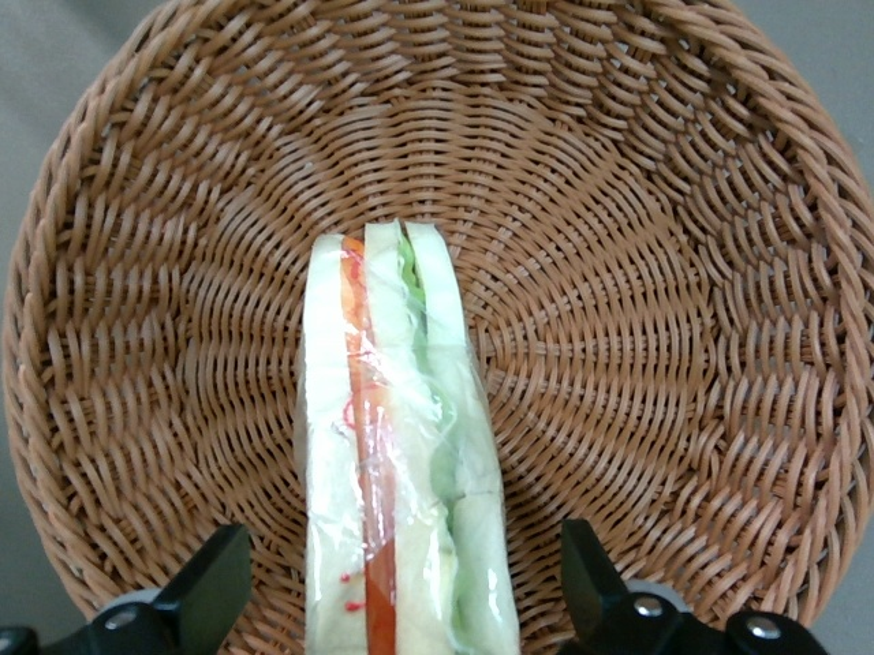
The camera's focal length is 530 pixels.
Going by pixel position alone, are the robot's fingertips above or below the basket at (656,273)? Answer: Below.
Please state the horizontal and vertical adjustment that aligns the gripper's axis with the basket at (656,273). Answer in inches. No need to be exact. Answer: Right 4 in and up 3 in.
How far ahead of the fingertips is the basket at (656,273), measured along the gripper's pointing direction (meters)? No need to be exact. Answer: 0.06 m.
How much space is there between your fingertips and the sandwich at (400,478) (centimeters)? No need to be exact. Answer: 4 cm.
